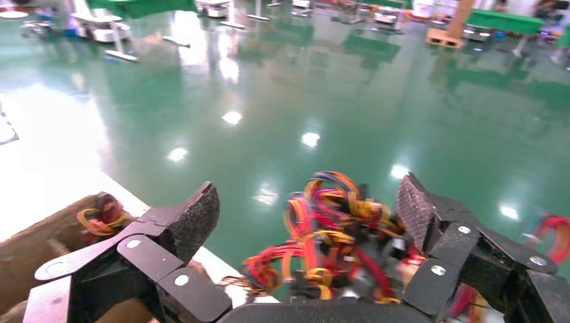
How far is the surface at 104,207 from where the picture was taken? Answer in a sentence.

The depth is 44.8 cm.

distance from camera to the surface at 48,229? Tell me briefly.

Estimated at 44.0 cm.

Kindly provide the distance between the surface at 32,194 and the surface at 58,233. Tell me briefly.

~54.0 cm

Depth of the surface at 4,217 from the viewer? Answer in a sentence.

The depth is 76.0 cm.

Depth reading at the surface at 58,233? Answer in a sentence.

It's roughly 44.0 cm from the lens.

I'd like to know the distance between the surface at 104,207 and the surface at 4,217. Tell me briefly.

Approximately 55.9 cm.

depth from camera for the surface at 32,194
Tell me briefly.

Depth: 82.6 cm.

Distance from the surface at 48,229 to the surface at 11,199? Tell me briefly.

About 55.0 cm apart.

